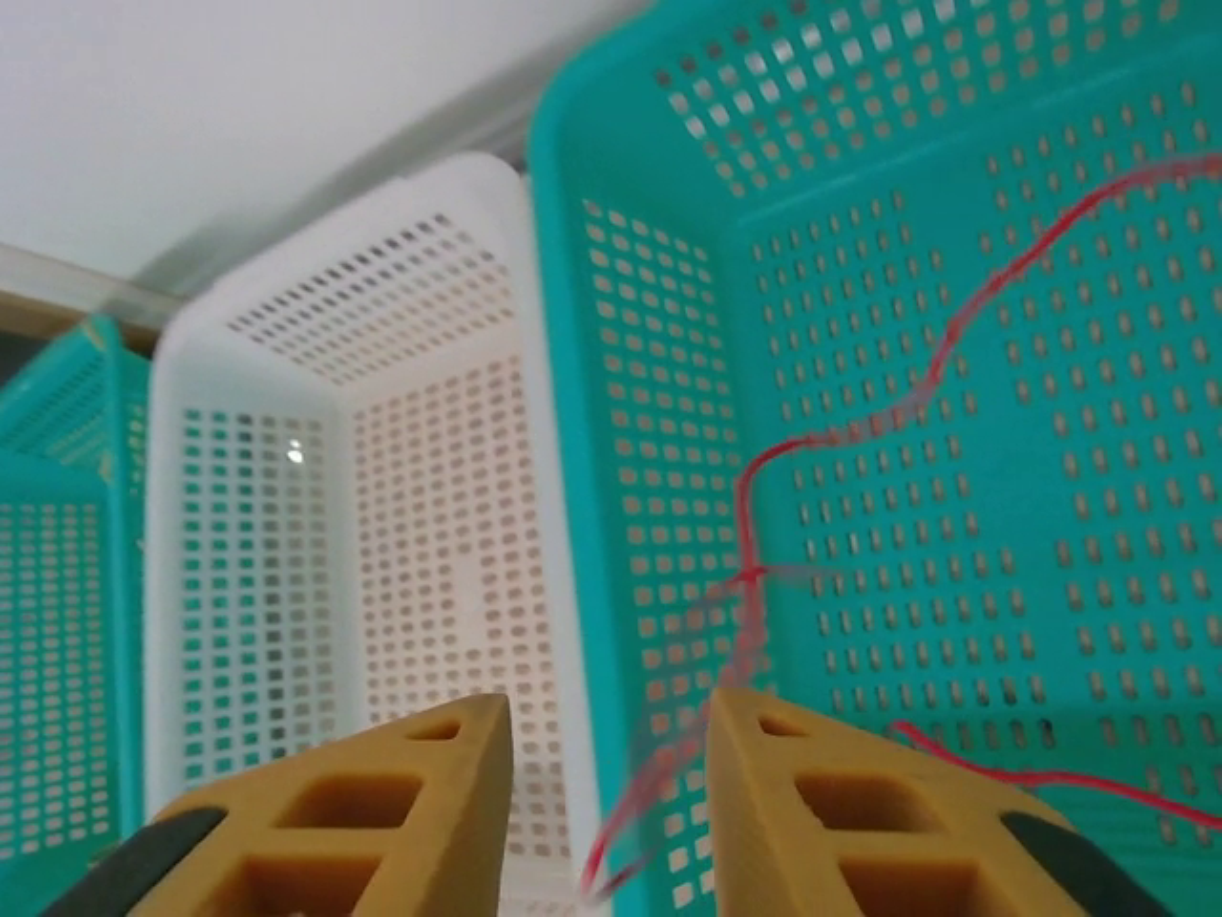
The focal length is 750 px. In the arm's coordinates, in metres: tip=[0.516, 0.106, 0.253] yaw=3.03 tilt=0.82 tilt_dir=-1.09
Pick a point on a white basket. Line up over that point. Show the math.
White basket: at (346, 549)
Where the gripper would land: (926, 639)
Error right in the image: about -0.326 m
Error up in the image: about 0.044 m
Image right, in the arm's axes = (cos(yaw), sin(yaw)) = (cos(3.03), sin(3.03)) = (-0.994, 0.111)
Image up, in the arm's axes = (-sin(yaw), cos(yaw)) = (-0.111, -0.994)
Move = error right * image right + error up * image up = -0.326 * (-0.994, 0.111) + 0.044 * (-0.111, -0.994) = (0.319, -0.080) m
Goal = tip + move = (0.516, 0.106) + (0.319, -0.080) = (0.835, 0.026) m
Distance to move = sqrt(0.319^2 + (-0.080)^2) = 0.329 m
Already lined up (within 0.02 m)? 0.329 >= 0.02, so no
